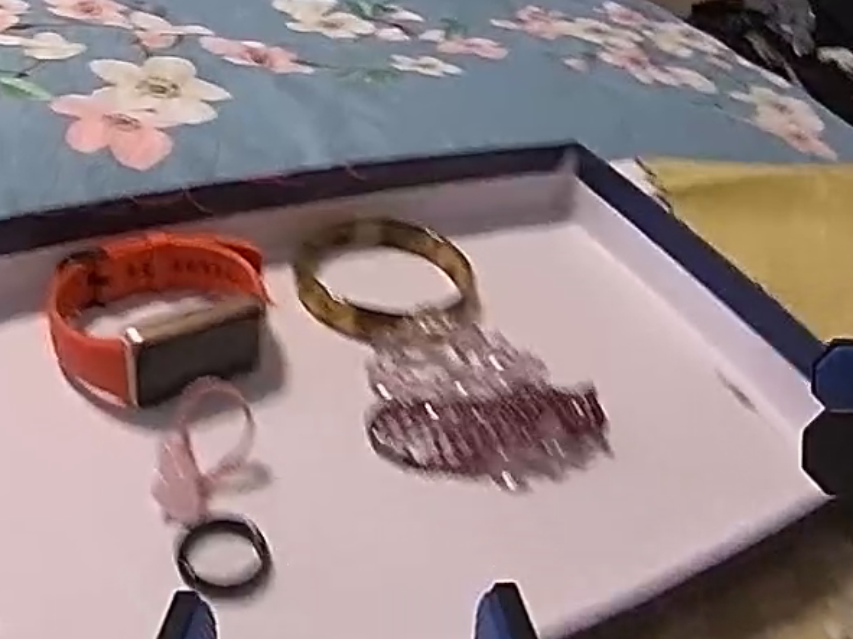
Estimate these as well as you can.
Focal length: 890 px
Where, left or right, would the orange watch be in a left-right mirrored copy of the picture?
Right.
Imagine wiping the image blank with a sideways stroke beginning at the right border. Does the orange watch vanish ahead of the centre point?
No.
